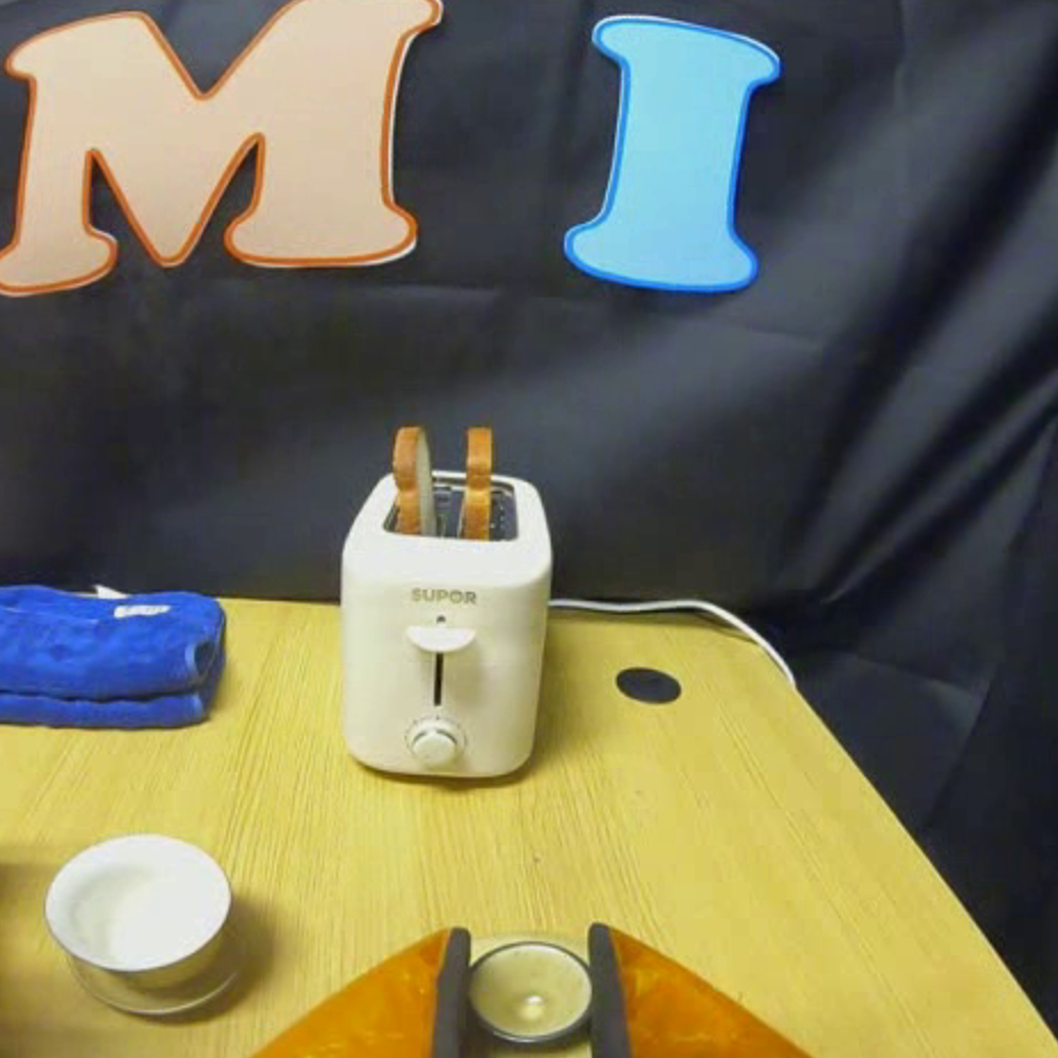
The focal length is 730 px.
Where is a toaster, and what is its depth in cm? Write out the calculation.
Pixel: (444, 599)
Edge pixels: (341, 623), (545, 630)
Size in the image = √((545 − 341)² + (630 − 623)²) = 204 px
True size ≈ 12.2 cm
Depth = focal length × true size / size in the image = 730 × 12.2 / 204 = 43.7 cm
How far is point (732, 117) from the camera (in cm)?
47.5
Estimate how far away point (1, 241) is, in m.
0.439
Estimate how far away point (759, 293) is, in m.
0.559
